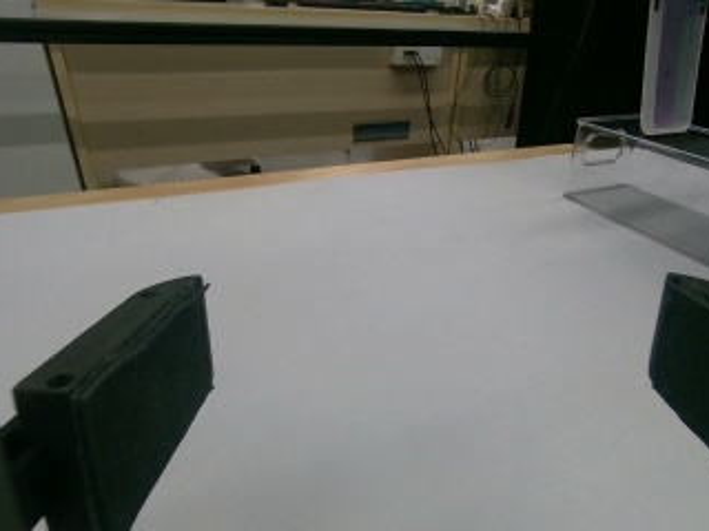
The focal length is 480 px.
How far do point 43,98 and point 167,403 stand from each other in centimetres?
142.5

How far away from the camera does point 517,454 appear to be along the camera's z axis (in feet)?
0.632

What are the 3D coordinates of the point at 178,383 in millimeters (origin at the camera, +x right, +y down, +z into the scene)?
(-29, 19, 80)

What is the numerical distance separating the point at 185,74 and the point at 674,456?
1.416m

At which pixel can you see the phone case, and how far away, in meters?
(674, 67), 0.370 meters

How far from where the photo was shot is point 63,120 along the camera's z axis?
1.255 metres

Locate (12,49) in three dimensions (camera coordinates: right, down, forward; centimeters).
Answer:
(-79.4, -50.2, 115.0)

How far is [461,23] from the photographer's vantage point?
1.533 metres

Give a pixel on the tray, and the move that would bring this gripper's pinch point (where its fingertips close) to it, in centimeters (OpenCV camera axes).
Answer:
[705,222], offset (24.7, -4.0, 23.1)

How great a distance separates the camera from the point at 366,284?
0.307 meters

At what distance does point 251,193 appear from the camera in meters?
0.441

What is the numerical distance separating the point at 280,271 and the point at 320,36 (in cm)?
95.0

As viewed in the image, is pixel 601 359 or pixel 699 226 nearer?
pixel 601 359

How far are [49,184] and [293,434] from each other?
1383 mm

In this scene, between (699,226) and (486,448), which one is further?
(699,226)

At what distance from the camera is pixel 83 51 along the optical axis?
1218 millimetres

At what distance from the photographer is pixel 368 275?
31.9cm

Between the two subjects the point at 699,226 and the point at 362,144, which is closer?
the point at 699,226

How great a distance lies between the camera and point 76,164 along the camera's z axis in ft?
4.310
